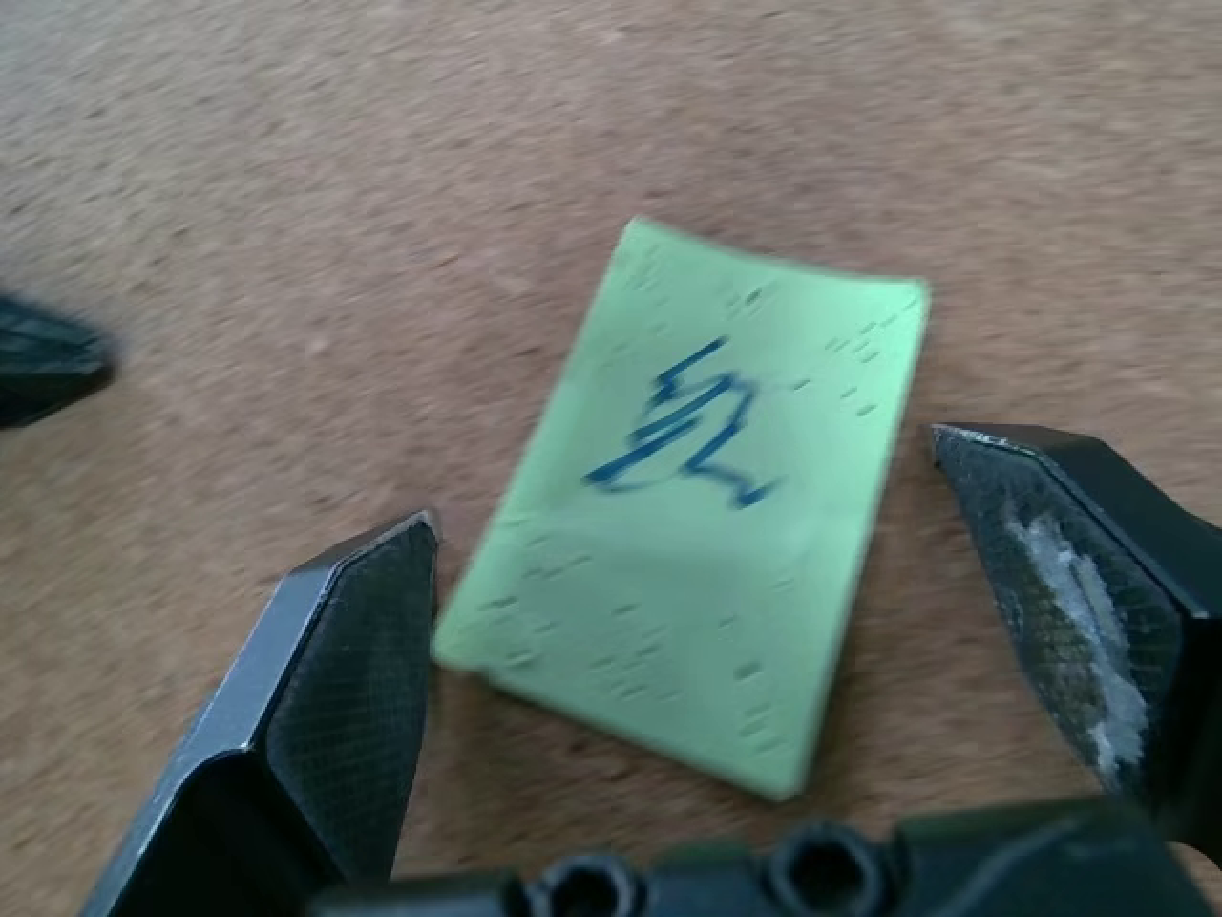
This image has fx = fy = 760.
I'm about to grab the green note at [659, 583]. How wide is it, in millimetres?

~52 millimetres

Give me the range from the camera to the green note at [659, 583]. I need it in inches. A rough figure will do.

~4 inches

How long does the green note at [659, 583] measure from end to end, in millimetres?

~78 millimetres

